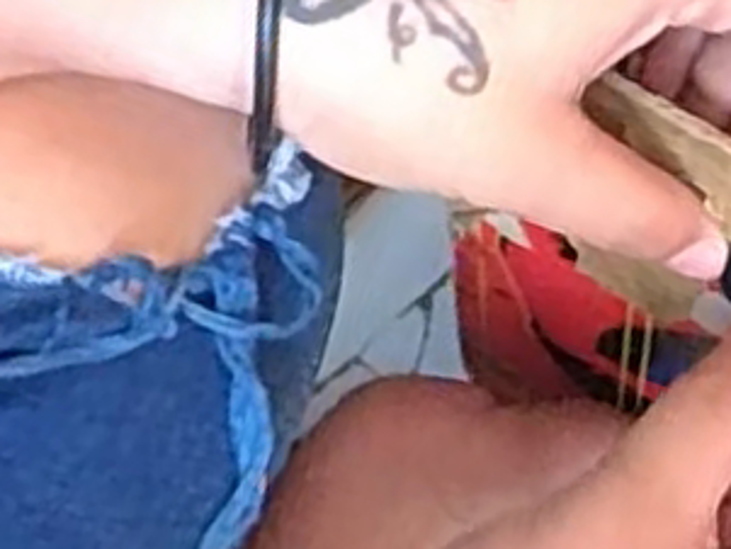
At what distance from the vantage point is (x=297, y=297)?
0.903ft

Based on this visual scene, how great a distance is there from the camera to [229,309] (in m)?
0.270

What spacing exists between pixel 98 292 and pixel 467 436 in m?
0.125

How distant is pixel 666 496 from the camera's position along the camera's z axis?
254mm

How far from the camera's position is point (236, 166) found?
0.278m

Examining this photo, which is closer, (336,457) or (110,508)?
(110,508)

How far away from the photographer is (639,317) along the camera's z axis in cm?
32.7

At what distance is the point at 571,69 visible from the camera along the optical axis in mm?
239

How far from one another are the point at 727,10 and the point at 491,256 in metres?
0.124

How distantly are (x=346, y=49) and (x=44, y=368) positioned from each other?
0.237 ft

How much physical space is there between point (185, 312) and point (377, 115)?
53 millimetres

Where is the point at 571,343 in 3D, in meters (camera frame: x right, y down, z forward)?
(0.048, 0.016, 0.360)

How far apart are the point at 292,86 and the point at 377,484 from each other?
5.62 inches

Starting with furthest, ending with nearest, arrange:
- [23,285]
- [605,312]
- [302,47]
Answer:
1. [605,312]
2. [23,285]
3. [302,47]

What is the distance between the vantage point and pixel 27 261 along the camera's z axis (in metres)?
0.252

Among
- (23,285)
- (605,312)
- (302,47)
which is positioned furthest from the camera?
(605,312)

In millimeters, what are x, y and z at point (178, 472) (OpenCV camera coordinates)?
(-32, 34, 271)

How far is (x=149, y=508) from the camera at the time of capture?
268 millimetres

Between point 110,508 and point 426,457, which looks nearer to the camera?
point 110,508

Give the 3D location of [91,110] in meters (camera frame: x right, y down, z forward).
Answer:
(-0.045, -0.027, 0.265)

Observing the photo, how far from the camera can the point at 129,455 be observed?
0.865 feet
